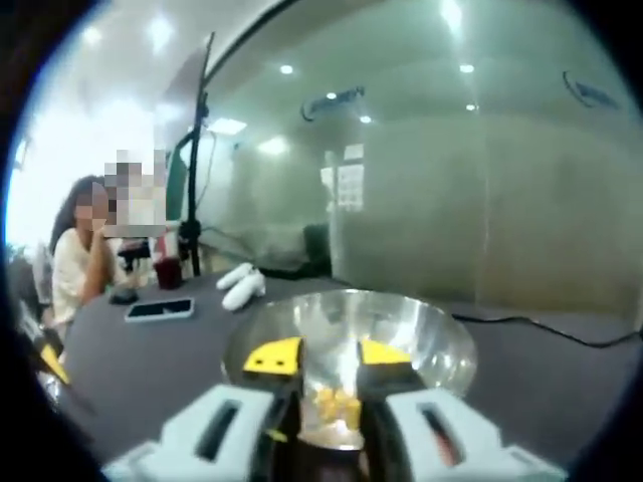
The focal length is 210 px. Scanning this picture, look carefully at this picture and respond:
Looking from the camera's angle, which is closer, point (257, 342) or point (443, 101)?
point (257, 342)

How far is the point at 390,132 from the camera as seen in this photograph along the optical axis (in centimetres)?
44.4

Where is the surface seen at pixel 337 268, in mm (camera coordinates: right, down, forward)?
(22, 77, 641)

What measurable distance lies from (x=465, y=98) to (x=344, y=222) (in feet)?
1.489

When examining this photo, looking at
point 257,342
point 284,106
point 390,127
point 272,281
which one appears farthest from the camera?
point 284,106

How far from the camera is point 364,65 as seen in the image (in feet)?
1.419

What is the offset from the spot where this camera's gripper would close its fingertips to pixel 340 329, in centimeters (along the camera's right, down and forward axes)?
(0.0, 3.9, 8.9)

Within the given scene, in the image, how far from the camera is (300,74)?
0.575 metres

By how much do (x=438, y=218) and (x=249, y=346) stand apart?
1.370 feet

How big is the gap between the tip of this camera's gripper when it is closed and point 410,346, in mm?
101

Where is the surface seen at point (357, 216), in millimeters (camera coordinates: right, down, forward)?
(72, -72, 554)

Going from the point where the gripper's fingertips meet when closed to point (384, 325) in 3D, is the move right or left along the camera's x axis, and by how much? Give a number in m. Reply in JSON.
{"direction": "right", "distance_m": 0.048}

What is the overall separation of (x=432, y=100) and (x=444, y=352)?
0.483m

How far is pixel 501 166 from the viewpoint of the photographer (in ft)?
0.951

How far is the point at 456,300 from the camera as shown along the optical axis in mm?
403

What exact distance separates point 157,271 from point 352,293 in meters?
0.531

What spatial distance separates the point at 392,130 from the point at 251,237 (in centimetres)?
72.3

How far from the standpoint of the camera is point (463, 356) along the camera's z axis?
0.119m

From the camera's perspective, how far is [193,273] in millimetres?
691

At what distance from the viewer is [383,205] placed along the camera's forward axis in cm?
49.7

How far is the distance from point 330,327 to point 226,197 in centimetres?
102.0

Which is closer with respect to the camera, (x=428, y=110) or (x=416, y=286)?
(x=428, y=110)

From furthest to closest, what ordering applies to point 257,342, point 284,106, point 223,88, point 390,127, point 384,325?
point 223,88
point 284,106
point 390,127
point 384,325
point 257,342

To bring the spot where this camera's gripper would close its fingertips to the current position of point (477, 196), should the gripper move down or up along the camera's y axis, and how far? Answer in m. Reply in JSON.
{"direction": "up", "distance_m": 0.149}

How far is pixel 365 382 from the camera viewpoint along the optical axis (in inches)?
2.51

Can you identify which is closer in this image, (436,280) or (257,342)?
(257,342)

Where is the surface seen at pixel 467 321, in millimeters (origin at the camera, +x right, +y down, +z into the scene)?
(243, 139, 298)
